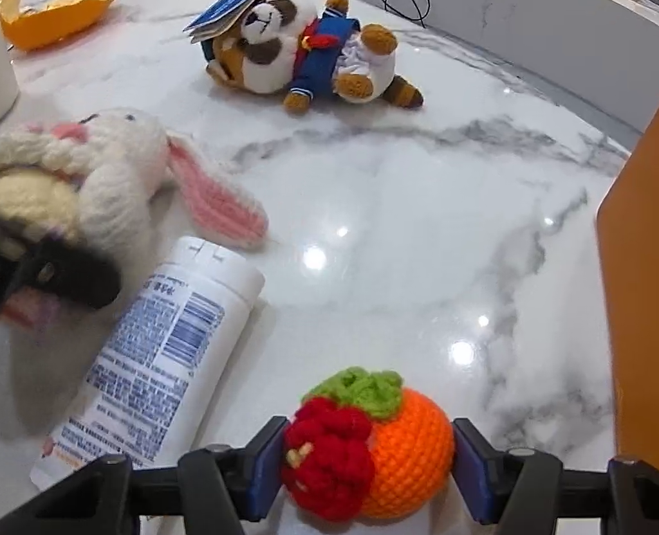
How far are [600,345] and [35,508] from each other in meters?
0.216

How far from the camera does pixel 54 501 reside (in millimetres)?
67

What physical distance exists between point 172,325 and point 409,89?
0.667 feet

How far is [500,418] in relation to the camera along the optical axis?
0.559ft

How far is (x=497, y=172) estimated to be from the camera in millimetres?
257

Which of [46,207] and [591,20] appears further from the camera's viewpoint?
[591,20]

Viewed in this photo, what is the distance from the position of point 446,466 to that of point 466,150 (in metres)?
0.200

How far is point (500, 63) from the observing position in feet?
3.801

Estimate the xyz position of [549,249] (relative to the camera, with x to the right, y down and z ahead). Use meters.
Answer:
(0.110, -0.011, 0.225)

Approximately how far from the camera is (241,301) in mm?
175

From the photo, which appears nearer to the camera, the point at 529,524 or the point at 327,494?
the point at 529,524

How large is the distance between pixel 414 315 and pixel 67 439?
0.476 feet

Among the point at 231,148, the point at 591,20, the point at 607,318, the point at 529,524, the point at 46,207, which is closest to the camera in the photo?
the point at 529,524

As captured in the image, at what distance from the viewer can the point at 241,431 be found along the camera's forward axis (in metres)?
0.164

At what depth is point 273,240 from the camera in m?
0.218

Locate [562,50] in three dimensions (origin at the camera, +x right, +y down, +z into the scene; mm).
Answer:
(578, -574, 1045)

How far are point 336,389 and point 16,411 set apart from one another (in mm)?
136

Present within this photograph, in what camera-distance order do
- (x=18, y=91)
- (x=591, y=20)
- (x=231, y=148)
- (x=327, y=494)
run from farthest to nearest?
(x=591, y=20), (x=18, y=91), (x=231, y=148), (x=327, y=494)

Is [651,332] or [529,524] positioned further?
[651,332]

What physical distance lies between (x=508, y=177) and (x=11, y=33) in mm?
413

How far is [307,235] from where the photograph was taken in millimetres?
222

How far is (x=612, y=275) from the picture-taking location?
206mm

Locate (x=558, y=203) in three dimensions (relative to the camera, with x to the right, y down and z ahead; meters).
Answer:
(0.127, -0.038, 0.247)
